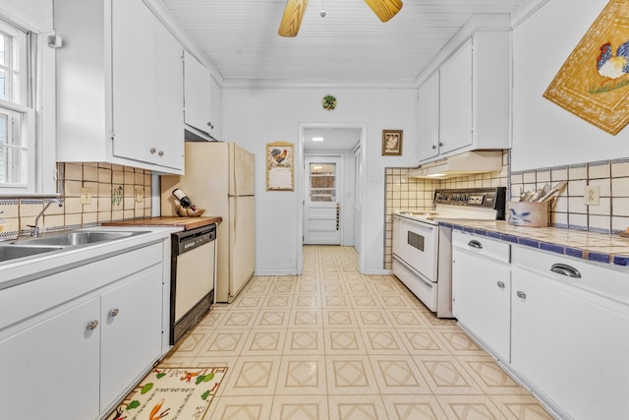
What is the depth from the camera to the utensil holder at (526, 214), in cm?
177.6
